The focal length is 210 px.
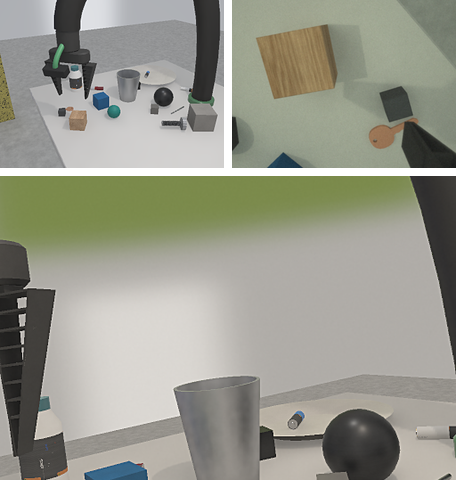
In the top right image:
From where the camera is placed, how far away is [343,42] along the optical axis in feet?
0.58

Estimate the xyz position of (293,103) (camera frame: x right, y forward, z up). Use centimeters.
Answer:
(-4.7, 19.6, -1.8)

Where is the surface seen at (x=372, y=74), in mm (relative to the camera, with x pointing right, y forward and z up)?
(25, 186, 9)

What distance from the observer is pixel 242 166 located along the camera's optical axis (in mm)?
218

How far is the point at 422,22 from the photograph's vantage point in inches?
37.39

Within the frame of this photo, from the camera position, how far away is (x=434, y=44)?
17.7 cm

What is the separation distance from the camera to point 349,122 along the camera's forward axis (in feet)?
0.66

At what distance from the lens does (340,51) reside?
0.591 feet

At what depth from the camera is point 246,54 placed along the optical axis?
18.3 centimetres

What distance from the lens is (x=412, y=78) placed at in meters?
0.19

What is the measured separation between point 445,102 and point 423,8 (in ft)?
2.85

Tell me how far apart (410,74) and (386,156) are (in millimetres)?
88

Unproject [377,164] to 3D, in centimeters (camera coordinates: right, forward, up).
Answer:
(3.5, 21.4, -8.3)

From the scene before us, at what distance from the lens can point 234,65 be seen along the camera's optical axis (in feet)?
0.61
